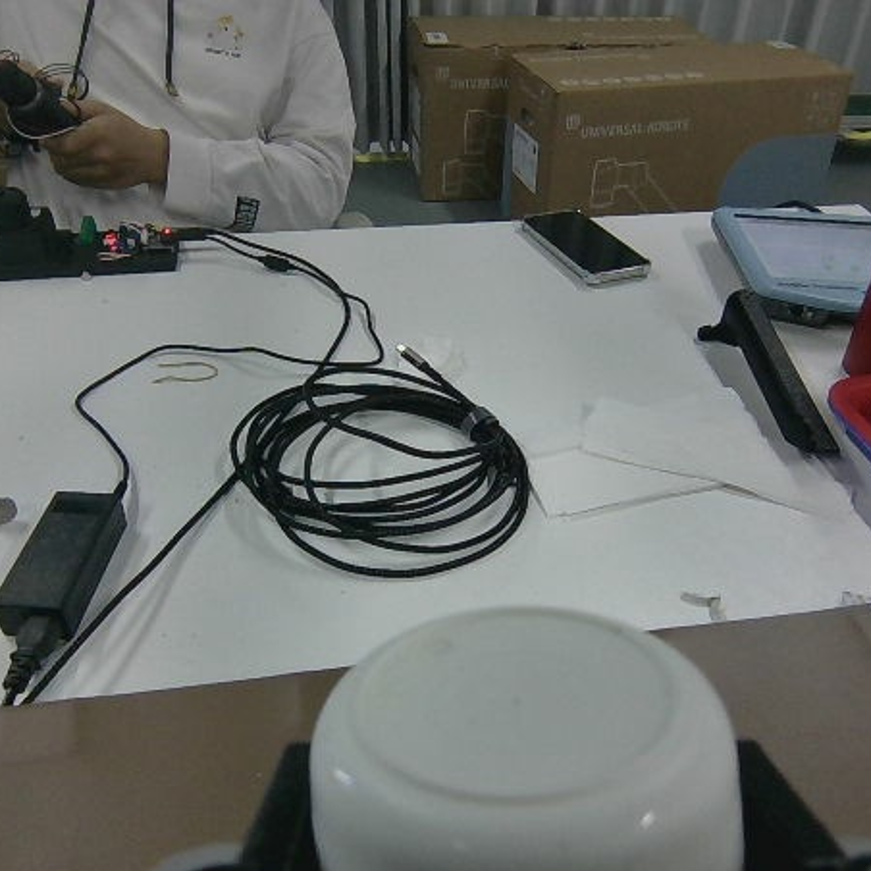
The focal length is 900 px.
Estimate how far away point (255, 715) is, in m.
0.424
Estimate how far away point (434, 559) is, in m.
0.614
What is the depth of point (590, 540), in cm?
63.3
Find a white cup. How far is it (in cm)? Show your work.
Pixel: (523, 765)
Endpoints: (311, 766), (735, 766)
Apparent size = 735 - 311 = 424 px
Real size ≈ 5.6 cm
Distance from the camera = focal length * real size / apparent size = 900 * 5.6 / 424 = 11.9 cm
